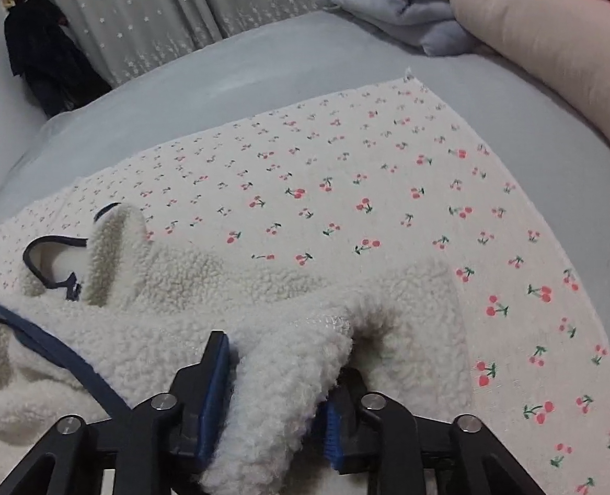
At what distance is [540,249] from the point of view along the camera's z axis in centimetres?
16.3

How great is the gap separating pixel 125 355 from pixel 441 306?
0.483 ft

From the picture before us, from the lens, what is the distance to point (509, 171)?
212mm

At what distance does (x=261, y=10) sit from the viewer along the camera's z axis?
142.9 cm

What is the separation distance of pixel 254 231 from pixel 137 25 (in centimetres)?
190.1

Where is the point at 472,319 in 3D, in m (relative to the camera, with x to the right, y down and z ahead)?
(0.089, 0.037, 0.149)

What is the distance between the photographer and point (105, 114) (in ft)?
2.345

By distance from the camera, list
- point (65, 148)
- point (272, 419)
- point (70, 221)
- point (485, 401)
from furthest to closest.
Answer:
point (65, 148) > point (70, 221) > point (485, 401) > point (272, 419)

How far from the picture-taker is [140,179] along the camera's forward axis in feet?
1.115

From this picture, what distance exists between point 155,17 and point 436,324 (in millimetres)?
1995

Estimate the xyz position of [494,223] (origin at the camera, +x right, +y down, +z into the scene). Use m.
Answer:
(0.126, -0.017, 0.185)

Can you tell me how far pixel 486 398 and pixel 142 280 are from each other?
0.209 m

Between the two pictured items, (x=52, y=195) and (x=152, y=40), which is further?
(x=152, y=40)

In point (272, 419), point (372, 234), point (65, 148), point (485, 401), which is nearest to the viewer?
point (272, 419)

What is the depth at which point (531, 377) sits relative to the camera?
11.9 cm

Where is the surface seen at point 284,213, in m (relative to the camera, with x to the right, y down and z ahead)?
(-0.015, -0.025, 0.238)

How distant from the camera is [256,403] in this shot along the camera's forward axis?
83 millimetres

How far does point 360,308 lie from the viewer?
4.78 inches

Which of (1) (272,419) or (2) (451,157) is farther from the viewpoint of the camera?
(2) (451,157)

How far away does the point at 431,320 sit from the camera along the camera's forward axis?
0.138m

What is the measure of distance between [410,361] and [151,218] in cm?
25.4

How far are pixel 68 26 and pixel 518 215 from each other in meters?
2.253

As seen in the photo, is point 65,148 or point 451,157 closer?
point 451,157
